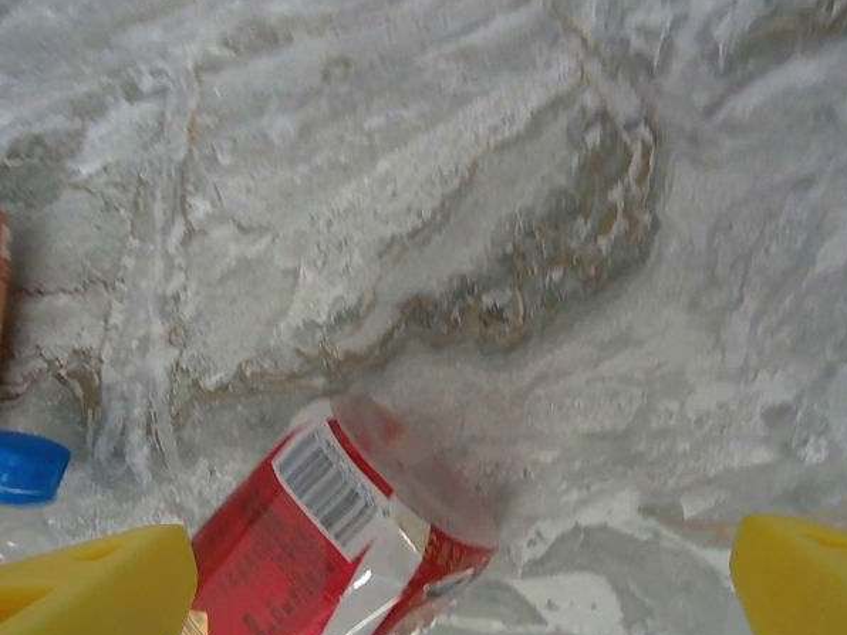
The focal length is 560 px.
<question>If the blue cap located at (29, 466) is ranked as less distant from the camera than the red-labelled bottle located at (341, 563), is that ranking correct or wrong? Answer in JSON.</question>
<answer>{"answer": "wrong"}</answer>
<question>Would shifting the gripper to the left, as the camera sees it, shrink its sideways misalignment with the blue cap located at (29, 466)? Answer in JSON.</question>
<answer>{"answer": "yes"}</answer>
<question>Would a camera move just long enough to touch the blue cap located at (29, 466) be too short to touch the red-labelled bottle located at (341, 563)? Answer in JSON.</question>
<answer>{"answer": "no"}</answer>
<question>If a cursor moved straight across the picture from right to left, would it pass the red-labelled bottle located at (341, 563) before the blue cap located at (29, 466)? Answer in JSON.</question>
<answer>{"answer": "yes"}</answer>
